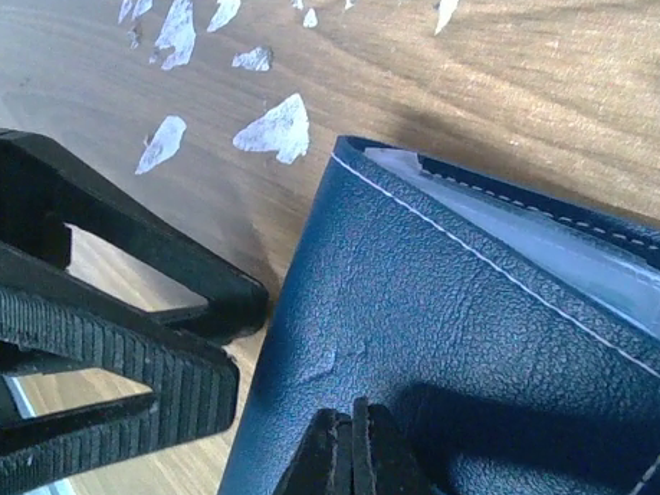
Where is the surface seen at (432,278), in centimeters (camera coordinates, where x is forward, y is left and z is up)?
(9.4, -1.7, -0.5)

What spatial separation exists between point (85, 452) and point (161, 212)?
10.5 cm

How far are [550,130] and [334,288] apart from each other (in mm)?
49

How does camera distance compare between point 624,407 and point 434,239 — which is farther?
point 434,239

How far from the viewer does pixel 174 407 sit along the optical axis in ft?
0.354

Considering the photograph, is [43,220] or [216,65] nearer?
[43,220]

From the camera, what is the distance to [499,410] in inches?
3.31

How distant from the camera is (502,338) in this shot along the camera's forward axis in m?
0.085

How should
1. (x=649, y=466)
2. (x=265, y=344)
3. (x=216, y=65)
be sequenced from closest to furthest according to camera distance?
(x=649, y=466) → (x=265, y=344) → (x=216, y=65)

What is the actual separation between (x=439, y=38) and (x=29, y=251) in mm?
116

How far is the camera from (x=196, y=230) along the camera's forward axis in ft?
0.595

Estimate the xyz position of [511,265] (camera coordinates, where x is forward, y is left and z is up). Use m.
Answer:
(0.085, -0.028, -0.003)

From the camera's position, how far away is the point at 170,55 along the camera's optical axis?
0.202 metres

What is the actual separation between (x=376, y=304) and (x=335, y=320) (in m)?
0.010

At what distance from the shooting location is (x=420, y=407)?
0.308ft

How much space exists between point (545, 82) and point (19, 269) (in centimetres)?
9.8

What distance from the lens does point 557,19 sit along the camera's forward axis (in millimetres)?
98

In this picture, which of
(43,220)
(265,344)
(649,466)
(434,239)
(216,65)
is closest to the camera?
(649,466)

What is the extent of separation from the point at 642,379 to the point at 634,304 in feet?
0.043

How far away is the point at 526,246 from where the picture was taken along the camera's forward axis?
0.090 metres

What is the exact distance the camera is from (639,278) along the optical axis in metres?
0.080

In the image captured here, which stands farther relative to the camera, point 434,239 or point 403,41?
point 403,41

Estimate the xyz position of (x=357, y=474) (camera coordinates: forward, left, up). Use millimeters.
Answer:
(70, -3, -28)
